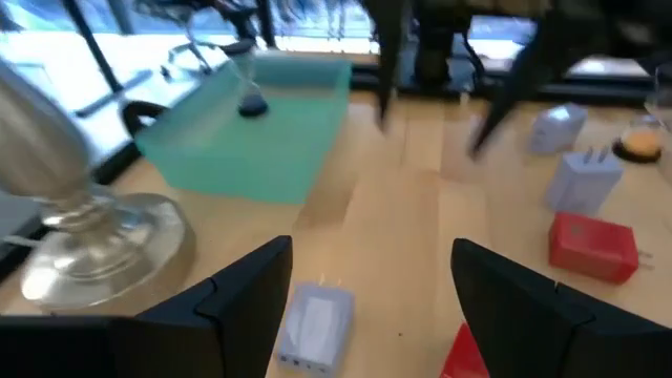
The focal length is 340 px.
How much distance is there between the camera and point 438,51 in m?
0.495

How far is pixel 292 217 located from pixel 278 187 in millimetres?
35

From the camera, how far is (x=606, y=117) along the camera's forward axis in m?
0.465

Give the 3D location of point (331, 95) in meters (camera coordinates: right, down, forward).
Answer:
(-0.013, -0.157, 0.546)

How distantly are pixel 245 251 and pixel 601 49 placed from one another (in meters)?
0.297

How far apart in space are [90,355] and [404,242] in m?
0.300

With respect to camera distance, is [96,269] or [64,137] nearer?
[64,137]

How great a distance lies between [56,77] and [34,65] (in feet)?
1.639

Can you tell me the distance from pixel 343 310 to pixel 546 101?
0.457 meters

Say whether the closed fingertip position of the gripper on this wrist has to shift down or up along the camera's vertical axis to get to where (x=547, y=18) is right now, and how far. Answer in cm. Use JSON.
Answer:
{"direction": "up", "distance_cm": 9.7}

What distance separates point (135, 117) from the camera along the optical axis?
49.4 centimetres

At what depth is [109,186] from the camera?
407 mm

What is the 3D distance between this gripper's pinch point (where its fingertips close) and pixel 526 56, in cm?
12.9

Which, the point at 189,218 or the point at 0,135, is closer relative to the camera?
the point at 0,135

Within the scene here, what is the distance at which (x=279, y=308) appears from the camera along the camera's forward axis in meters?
0.092

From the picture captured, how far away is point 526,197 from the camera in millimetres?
357

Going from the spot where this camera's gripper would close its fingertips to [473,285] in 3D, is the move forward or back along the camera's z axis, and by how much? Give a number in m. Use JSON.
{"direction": "back", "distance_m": 0.019}

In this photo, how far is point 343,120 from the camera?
1.624 feet

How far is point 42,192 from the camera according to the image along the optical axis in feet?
0.739

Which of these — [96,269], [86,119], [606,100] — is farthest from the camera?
[86,119]

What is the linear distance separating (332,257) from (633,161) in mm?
371

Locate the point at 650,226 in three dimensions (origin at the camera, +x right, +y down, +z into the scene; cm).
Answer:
(29.6, 3.2, 32.0)

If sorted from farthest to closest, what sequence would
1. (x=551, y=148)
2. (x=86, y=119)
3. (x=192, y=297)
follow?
1. (x=86, y=119)
2. (x=551, y=148)
3. (x=192, y=297)

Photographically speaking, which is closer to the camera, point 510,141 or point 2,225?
point 2,225

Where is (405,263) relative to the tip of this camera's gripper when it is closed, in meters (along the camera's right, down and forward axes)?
(0.050, 0.044, 0.195)

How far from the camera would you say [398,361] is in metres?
0.241

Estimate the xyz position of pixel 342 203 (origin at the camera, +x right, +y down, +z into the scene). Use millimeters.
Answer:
(4, 11, 366)
